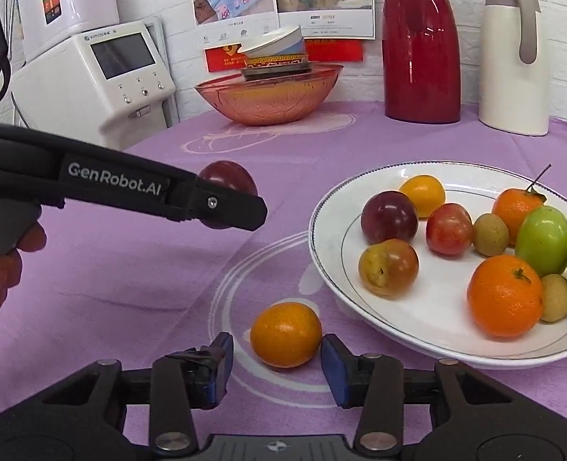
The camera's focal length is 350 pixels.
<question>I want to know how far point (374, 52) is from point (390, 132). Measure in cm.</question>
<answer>Around 24.0 cm</answer>
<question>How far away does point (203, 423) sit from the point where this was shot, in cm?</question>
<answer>Around 13.5 cm</answer>
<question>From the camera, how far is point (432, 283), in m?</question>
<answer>Around 0.185 m</answer>
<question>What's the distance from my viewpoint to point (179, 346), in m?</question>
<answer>Around 0.178 m</answer>
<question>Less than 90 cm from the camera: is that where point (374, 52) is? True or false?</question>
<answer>True</answer>
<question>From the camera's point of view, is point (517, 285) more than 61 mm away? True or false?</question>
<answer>True</answer>
